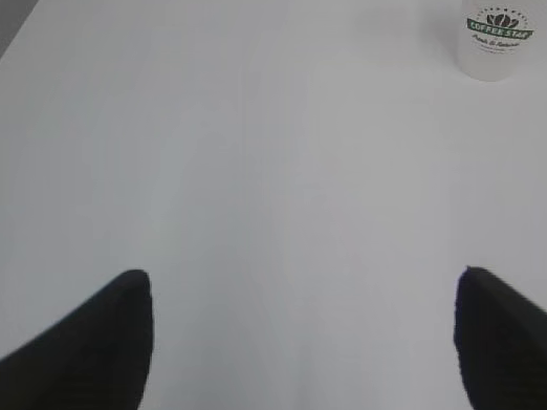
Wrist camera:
(1) Of the spot at x=319, y=346 and the spot at x=252, y=210, which is a longer way from the camera?
Solution: the spot at x=252, y=210
(2) How distant is the paper cup at x=509, y=5 from the spot at x=420, y=230 in inches?
Solution: about 8.0 inches
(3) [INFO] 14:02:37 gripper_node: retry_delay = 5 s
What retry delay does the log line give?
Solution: The log line gives a retry delay of 5 s.
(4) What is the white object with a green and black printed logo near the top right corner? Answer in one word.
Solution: Cup
(5) Less than 9 inches between the lens and the paper cup at x=509, y=5? Write 1 for yes and 0 for no.
Solution: 0
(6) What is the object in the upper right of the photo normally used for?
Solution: It is normally used for holding a drink such as coffee.
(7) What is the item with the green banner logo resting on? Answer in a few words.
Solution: a plain pale surface
(8) How far is the spot at x=310, y=335 from where the picture was taken in inches?
Solution: about 14.3 inches
